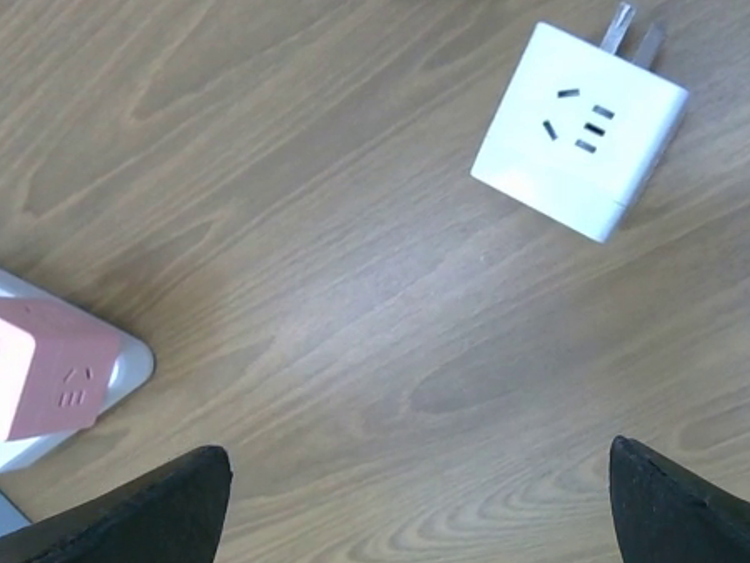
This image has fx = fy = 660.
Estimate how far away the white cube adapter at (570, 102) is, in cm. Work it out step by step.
True size: about 5.9 cm
Edge pixels: (514, 73), (662, 150)
Apparent size = sqrt((662 - 514)^2 + (150 - 73)^2) = 167 px
Distance = focal length * true size / apparent size = 660 * 5.9 / 167 = 23.3 cm
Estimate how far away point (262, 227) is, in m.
0.354
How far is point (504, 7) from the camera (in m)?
0.287
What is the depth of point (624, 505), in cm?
13.7
